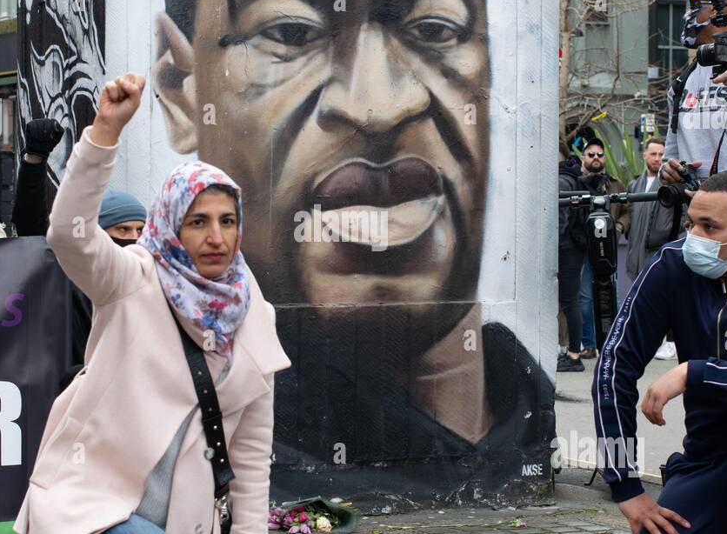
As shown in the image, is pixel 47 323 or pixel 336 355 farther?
pixel 336 355

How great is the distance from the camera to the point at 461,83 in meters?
8.10

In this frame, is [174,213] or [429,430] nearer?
[174,213]

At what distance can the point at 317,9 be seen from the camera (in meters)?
7.83

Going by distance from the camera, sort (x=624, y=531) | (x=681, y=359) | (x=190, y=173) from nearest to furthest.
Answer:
(x=190, y=173), (x=681, y=359), (x=624, y=531)

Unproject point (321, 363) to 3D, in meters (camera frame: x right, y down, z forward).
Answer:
(-0.21, 0.48, 7.83)

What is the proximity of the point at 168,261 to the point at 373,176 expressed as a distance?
3.85 metres

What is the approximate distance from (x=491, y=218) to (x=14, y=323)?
2906 millimetres

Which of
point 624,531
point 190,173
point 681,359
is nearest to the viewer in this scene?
point 190,173

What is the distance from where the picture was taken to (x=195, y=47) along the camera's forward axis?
7.62m

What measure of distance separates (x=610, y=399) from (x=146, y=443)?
1.77m

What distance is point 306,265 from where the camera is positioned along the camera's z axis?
309 inches

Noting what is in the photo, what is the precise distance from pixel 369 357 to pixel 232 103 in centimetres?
144

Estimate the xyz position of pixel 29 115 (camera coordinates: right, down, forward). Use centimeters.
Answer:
(-177, -80, 830)

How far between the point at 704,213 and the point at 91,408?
88.0 inches

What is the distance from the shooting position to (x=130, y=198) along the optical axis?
19.4 ft

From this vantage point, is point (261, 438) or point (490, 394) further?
point (490, 394)

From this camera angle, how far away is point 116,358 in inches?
158

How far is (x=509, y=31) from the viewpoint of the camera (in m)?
8.22

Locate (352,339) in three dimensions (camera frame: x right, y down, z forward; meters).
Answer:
(-0.05, 0.36, 7.88)

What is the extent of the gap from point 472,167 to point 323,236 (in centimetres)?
90

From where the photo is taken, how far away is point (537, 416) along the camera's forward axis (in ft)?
27.0

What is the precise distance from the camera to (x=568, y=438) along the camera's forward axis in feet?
34.0
